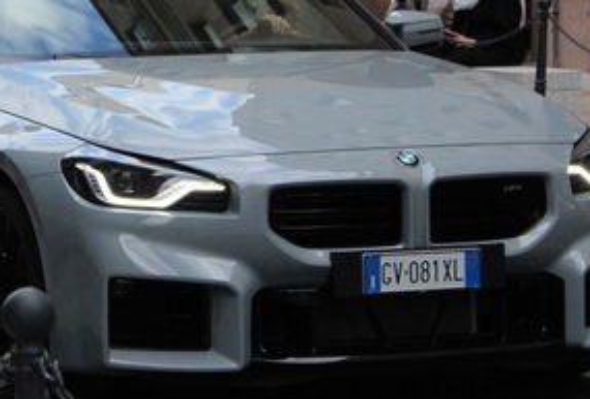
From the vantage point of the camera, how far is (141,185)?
7199 millimetres

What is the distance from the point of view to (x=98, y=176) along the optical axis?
23.8ft

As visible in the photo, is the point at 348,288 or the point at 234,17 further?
the point at 234,17

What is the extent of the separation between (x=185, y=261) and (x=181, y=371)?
1.10 ft

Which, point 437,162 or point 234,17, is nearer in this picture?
point 437,162

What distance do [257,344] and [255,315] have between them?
0.09m

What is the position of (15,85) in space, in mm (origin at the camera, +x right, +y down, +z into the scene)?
(-906, -369, 7892)

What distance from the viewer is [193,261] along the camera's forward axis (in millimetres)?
7115

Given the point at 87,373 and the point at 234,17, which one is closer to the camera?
the point at 87,373

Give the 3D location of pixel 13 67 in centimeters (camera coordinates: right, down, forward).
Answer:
(-94, -44, 811)

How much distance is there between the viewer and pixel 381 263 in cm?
717

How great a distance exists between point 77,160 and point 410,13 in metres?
2.29

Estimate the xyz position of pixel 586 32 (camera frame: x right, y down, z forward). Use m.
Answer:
(2.64, -1.52, 22.25)

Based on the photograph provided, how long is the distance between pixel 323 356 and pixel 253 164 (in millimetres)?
612

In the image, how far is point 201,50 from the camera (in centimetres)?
838

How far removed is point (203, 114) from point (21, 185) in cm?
59

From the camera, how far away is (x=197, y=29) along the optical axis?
847 centimetres

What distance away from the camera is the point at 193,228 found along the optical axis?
7.12 meters

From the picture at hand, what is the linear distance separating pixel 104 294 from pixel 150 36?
1.51 m

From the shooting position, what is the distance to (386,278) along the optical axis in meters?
7.18

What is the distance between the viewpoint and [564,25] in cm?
2266
